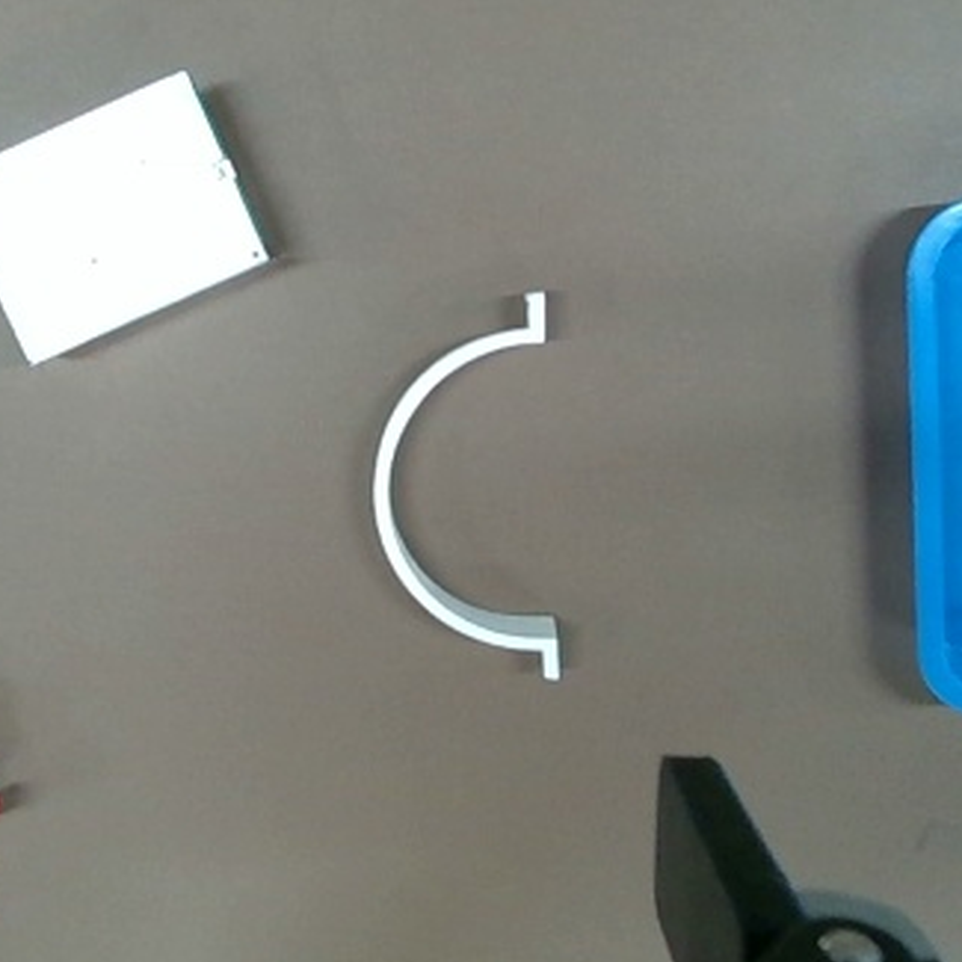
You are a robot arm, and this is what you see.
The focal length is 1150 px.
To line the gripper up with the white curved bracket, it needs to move 74 mm right.
